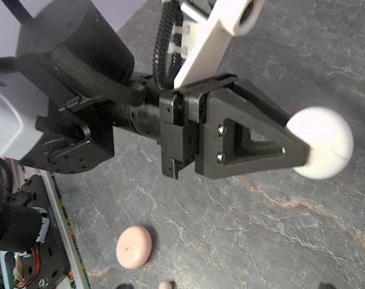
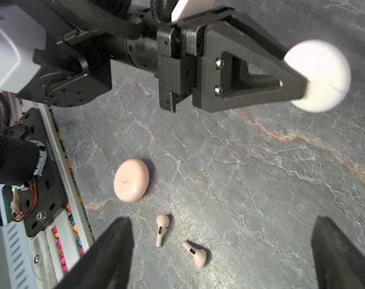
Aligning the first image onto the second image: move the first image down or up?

up

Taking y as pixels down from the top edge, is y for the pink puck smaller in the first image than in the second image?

no

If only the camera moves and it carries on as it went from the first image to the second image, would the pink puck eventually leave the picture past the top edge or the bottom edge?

the top edge

